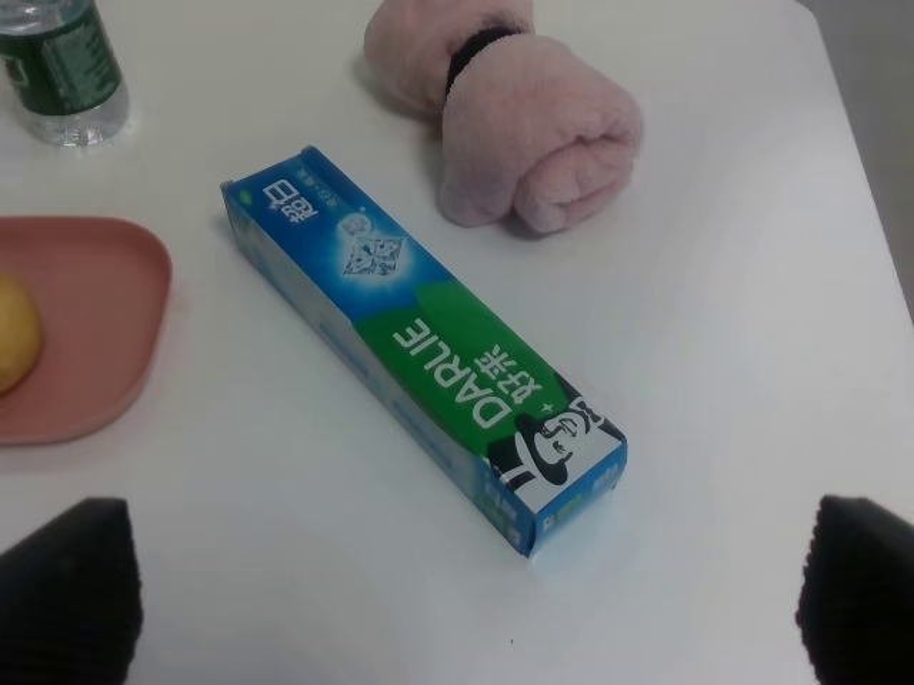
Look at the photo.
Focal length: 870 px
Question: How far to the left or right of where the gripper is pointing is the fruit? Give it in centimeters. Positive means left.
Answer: 19.7

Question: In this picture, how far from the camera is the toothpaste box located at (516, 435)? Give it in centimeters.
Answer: 37.2

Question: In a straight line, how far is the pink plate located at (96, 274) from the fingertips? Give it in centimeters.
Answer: 39.8

